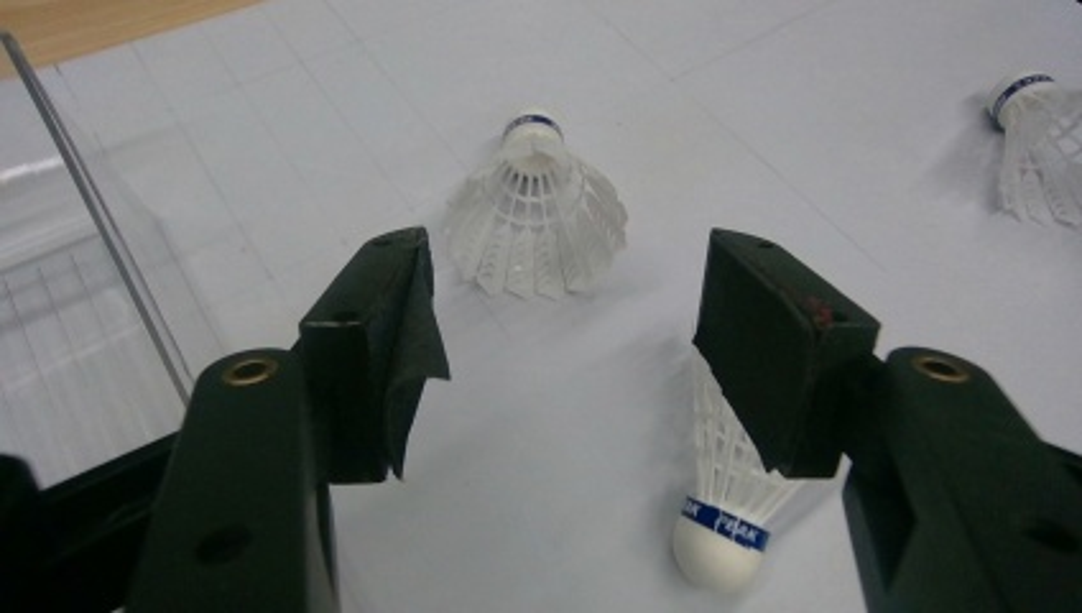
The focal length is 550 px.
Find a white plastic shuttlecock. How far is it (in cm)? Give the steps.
Pixel: (1034, 108)
Edges: (1034, 72), (1034, 218)
Size in the image = 218 - 72 = 146 px
Real size ~ 7.2 cm
Distance from the camera = focal length * real size / size in the image = 550 * 7.2 / 146 = 27.1 cm
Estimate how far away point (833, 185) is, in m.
0.259
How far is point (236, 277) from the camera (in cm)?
20.6
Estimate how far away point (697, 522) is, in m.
0.157
